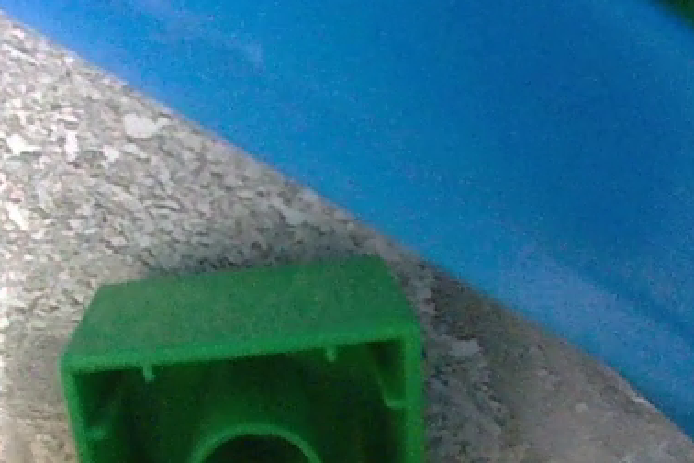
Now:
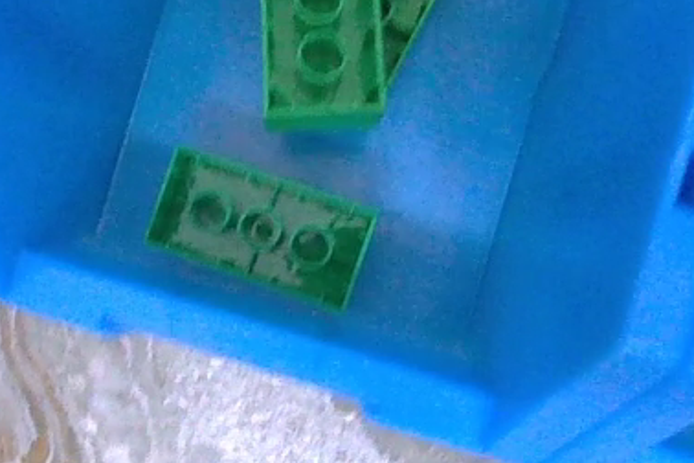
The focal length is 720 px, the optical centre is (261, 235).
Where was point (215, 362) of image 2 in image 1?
[137, 125]
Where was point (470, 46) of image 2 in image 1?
out of view
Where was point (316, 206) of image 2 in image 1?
out of view
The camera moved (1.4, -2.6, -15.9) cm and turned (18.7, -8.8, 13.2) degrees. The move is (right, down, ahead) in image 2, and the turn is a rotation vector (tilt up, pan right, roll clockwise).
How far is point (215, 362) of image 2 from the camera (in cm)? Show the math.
Match in image 1: (137, 125)
Lens distortion: small
Without the rotation = (137, 125) rotated by (-18.7, 8.8, -13.2) degrees = (254, 379)
Parallax in x = 254 − 215 = 39 px
Pixels from centre = 254 − 261 = -7 px
Depth = (focal length × move right − pixels from centre × move ahead) / parallax = (720 × 1.4 − (-7) × (-15.9)) / 39 = (1008 − 111.3) / 39 = 896.7 / 39 = 23.0 cm
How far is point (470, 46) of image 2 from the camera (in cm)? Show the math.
Match in image 1: out of view, so can't triangulate
Estimated depth ≈ 22.9 cm
